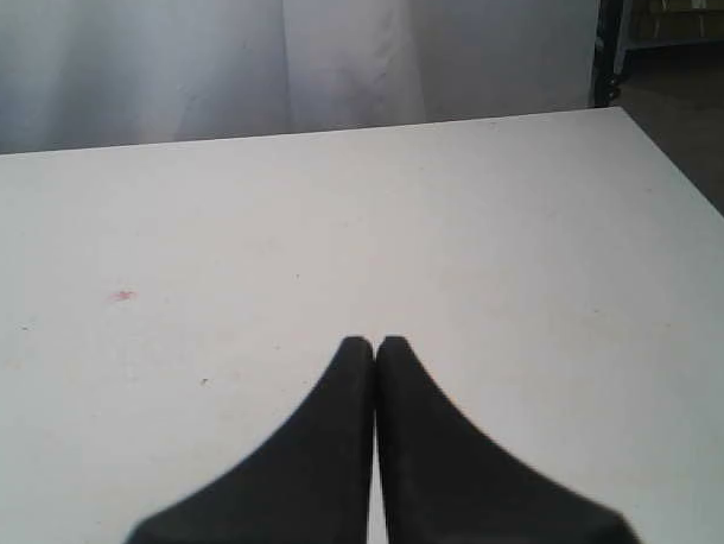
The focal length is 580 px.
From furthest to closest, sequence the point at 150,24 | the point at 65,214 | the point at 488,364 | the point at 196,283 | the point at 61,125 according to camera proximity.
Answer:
1. the point at 61,125
2. the point at 150,24
3. the point at 65,214
4. the point at 196,283
5. the point at 488,364

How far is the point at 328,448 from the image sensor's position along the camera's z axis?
2.97 inches

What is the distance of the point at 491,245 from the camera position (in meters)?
0.46

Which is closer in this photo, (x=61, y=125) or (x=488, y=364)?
(x=488, y=364)

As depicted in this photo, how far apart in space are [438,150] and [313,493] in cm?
57.5

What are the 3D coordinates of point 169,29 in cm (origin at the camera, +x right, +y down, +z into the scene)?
(-24.4, -30.8, 73.7)

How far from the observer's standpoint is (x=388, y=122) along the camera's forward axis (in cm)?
77.8

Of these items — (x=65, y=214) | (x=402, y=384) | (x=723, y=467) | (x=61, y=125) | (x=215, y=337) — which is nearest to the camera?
(x=402, y=384)

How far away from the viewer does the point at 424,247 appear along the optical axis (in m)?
0.47

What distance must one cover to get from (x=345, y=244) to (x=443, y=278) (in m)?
0.09

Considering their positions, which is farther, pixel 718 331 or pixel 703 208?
pixel 703 208

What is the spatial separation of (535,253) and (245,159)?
337mm

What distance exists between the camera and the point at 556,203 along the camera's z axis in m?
0.51

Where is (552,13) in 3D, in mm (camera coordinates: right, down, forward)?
(245, -332, 746)

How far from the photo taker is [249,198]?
1.837ft

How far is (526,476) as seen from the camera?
0.07m

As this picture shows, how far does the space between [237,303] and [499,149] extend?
32.3 cm

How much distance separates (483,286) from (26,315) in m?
0.34

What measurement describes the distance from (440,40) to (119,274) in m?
0.49

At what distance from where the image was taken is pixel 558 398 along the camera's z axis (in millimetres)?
338

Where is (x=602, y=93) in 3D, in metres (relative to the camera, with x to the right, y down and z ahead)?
(0.351, -0.261, 0.849)

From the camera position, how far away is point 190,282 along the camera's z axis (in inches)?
18.13

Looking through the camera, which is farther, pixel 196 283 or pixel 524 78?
pixel 524 78
